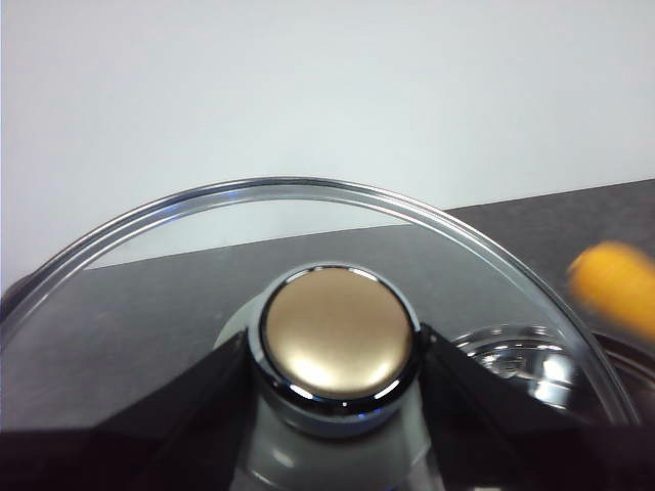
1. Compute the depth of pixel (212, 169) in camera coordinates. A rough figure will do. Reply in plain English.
Roughly 78 cm from the viewpoint.
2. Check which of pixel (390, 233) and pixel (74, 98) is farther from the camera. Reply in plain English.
Pixel (390, 233) lies farther out.
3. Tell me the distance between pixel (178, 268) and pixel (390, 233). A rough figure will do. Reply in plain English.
roughly 38 cm
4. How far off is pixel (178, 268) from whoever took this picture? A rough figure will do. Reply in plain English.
Pixel (178, 268) sits about 82 cm away.
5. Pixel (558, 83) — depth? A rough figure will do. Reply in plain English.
78 cm or so.
